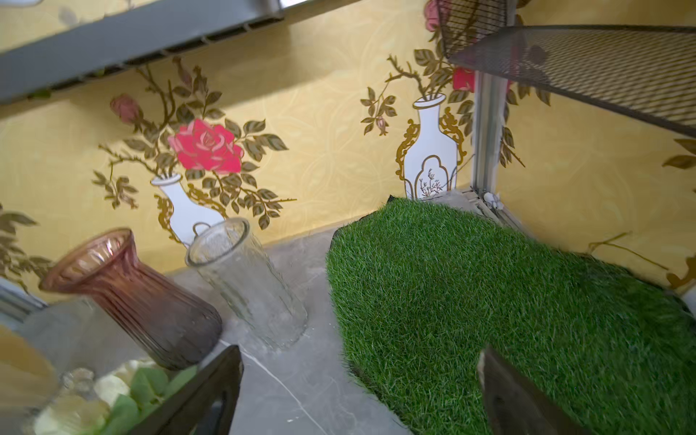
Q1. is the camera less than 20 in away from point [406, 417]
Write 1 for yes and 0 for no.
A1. 1

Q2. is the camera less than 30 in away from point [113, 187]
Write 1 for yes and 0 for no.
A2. 1

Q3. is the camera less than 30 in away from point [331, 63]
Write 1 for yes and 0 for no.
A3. 1

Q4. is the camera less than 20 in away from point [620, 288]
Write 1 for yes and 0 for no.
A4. 1

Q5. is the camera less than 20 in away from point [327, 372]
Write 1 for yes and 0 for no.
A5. 1

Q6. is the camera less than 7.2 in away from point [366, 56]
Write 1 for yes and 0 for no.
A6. 0

